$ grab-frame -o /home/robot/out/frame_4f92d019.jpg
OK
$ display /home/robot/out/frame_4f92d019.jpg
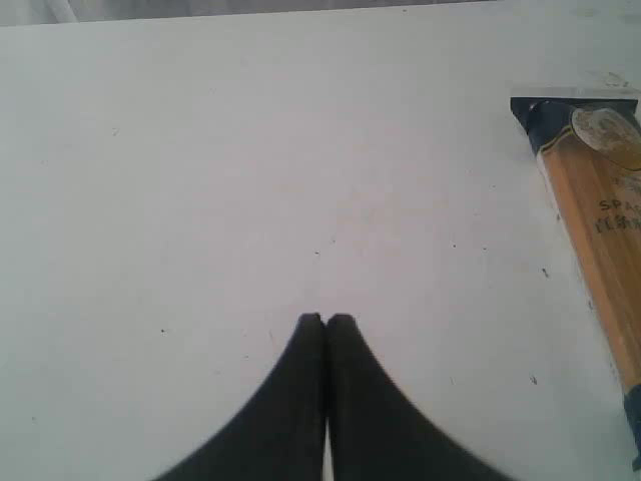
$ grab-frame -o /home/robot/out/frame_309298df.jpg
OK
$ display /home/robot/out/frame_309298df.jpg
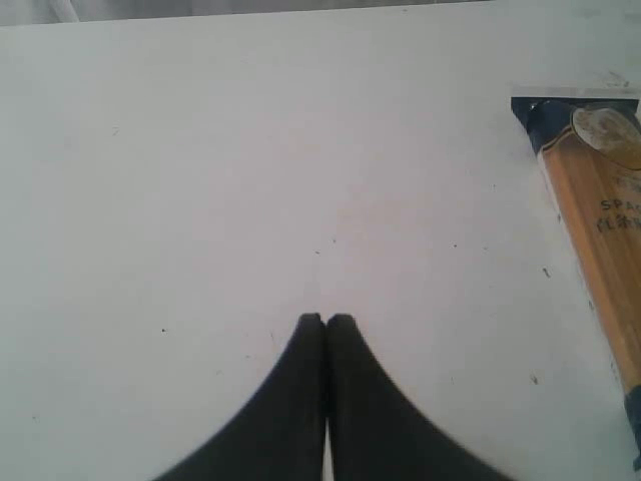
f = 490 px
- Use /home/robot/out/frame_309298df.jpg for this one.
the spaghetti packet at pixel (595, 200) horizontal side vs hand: right
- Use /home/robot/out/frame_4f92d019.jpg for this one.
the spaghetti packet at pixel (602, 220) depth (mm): 299
